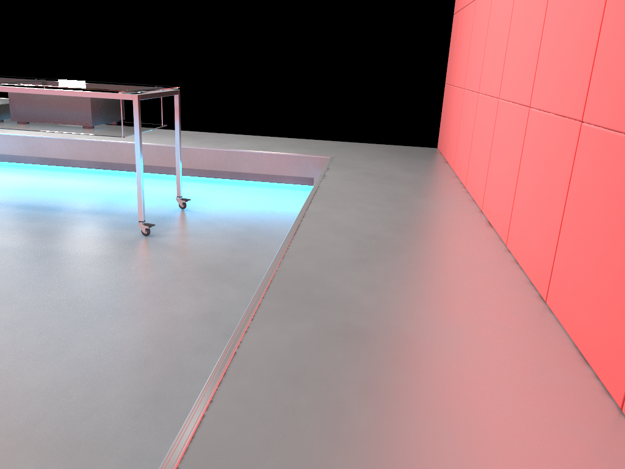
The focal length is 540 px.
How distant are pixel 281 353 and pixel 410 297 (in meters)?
0.48

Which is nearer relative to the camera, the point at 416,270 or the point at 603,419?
the point at 603,419

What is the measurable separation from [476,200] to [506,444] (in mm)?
1799

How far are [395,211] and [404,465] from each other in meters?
1.60

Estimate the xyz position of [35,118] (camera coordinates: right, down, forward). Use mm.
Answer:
(-1387, -579, 2711)

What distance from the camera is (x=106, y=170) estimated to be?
409cm

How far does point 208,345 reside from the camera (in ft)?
5.54

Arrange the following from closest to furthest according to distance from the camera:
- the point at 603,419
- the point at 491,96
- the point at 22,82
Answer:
the point at 603,419 → the point at 491,96 → the point at 22,82

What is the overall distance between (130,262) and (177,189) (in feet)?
2.91

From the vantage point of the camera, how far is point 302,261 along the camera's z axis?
173 cm

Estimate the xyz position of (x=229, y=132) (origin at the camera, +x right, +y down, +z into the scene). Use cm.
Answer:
(-69, -85, 451)

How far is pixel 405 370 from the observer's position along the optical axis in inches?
45.0

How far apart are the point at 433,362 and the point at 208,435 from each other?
0.52 m

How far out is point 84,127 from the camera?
271 centimetres

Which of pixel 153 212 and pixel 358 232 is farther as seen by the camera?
pixel 153 212

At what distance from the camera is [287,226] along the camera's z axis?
9.64ft

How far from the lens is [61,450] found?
1214 millimetres

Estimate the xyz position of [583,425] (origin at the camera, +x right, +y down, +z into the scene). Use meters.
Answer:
(0.50, 0.35, 0.99)

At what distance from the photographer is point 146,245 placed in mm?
2540

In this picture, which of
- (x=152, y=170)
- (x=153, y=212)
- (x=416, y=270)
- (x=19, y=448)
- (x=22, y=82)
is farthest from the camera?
(x=152, y=170)

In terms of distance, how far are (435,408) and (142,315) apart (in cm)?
117

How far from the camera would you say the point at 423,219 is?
229 centimetres

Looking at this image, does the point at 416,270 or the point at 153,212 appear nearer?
the point at 416,270
